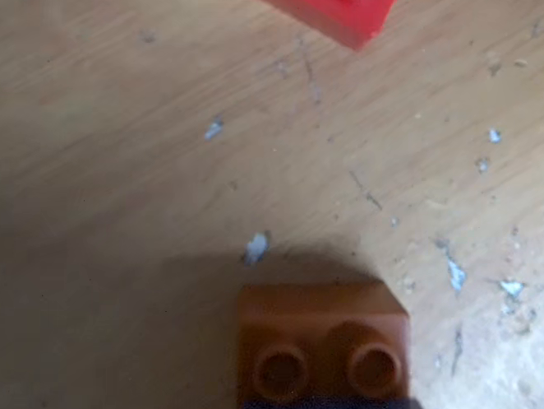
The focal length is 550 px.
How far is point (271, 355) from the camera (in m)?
0.09
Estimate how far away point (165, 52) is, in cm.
11.2
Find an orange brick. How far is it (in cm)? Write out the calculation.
Position in the image: (322, 339)
Opposite edges: (238, 345), (408, 339)
Span in the image = √((408 − 238)² + (345 − 339)²) = 170 px
Actual span ≈ 2.9 cm
Distance from the camera = focal length × actual span / span in the image = 550 × 2.9 / 170 = 9.4 cm
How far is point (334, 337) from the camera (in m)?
0.09
